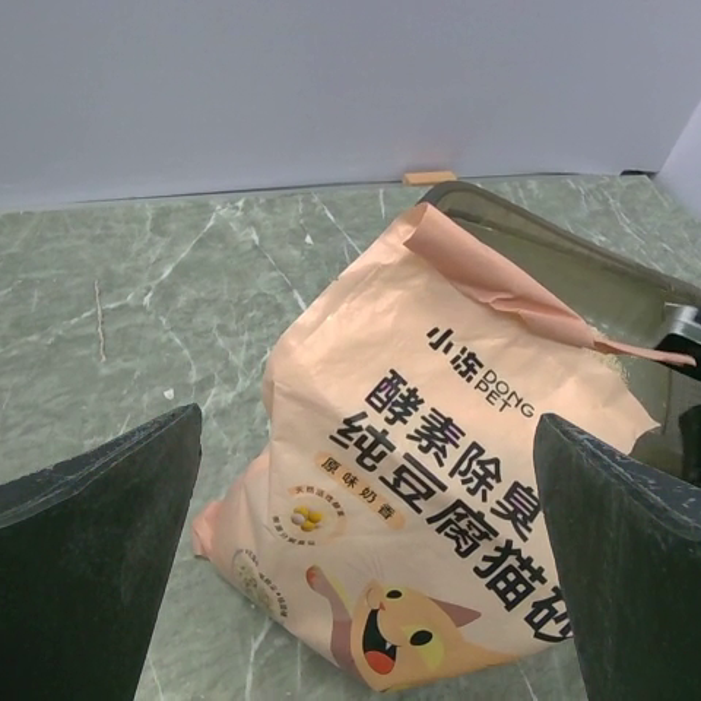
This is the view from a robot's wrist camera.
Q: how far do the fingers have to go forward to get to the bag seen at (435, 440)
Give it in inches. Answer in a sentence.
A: The bag seen at (435, 440) lies ahead of the gripper tips, along the gripper axis, by 2.2 in.
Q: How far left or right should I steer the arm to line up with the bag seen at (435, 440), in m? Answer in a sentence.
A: Relative to the jaws, the side-to-side position of the bag seen at (435, 440) is 0.027 m right.
